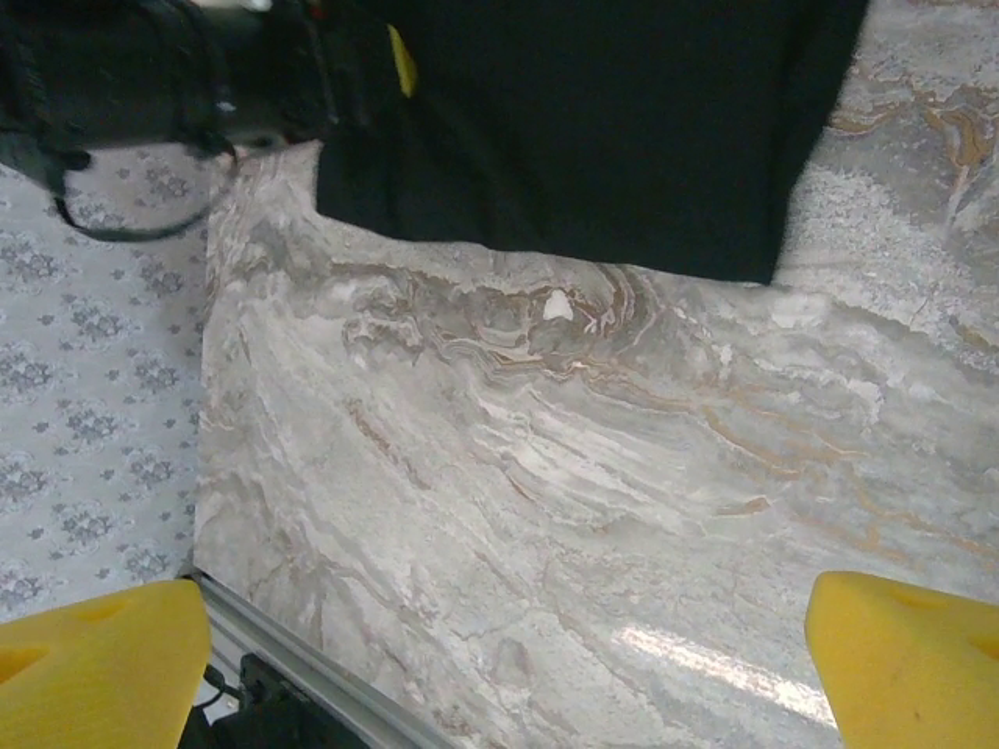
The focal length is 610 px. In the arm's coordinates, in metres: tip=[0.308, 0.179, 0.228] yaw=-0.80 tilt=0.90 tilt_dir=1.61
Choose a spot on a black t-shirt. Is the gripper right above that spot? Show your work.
Black t-shirt: pixel (609, 125)
Spot straight below the gripper: (864, 497)
Error right in the image: about -0.099 m
Error up in the image: about 0.191 m
Image right, in the arm's axes = (cos(yaw), sin(yaw)) = (cos(-0.80), sin(-0.80)) = (0.697, -0.717)
Image up, in the arm's axes = (-sin(yaw), cos(yaw)) = (0.717, 0.697)
Move = error right * image right + error up * image up = -0.099 * (0.697, -0.717) + 0.191 * (0.717, 0.697) = (0.068, 0.204) m
Goal = tip + move = (0.308, 0.179) + (0.068, 0.204) = (0.376, 0.383) m
Length of the move = sqrt(0.068^2 + 0.204^2) = 0.215 m
Lined up (within 0.02 m)? 0.215 >= 0.02, so no
